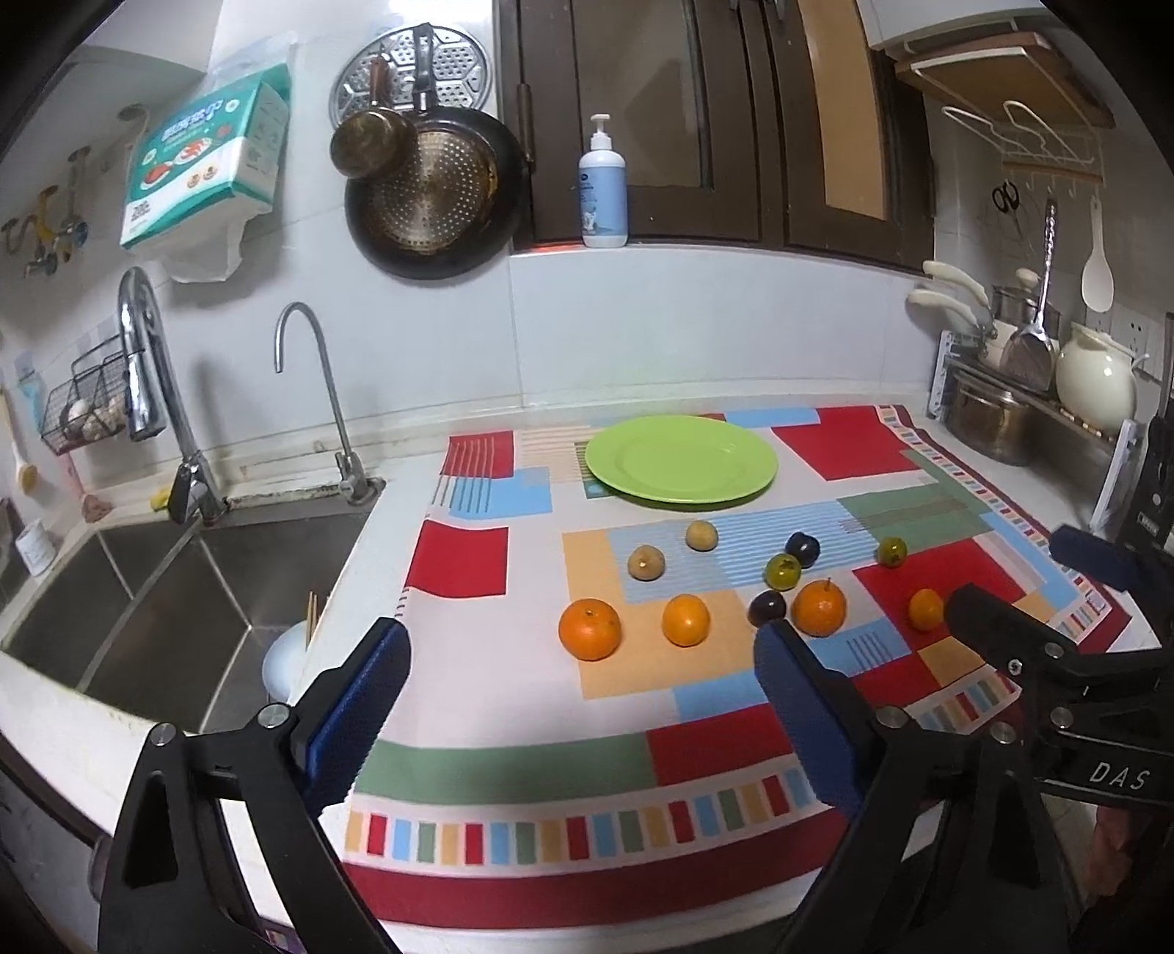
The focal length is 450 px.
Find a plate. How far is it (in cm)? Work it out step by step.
Location: (666, 459)
Endpoints: (585, 459), (777, 459)
Span in pixels = 777 - 585 = 192 px
Real span ~ 21.7 cm
Distance from the camera = focal length * real span / span in pixels = 450 * 21.7 / 192 = 50.9 cm
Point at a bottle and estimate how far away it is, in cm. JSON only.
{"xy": [601, 166], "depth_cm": 43.8}
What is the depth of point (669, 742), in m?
0.225
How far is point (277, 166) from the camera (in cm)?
35.2
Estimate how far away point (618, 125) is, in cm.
46.8
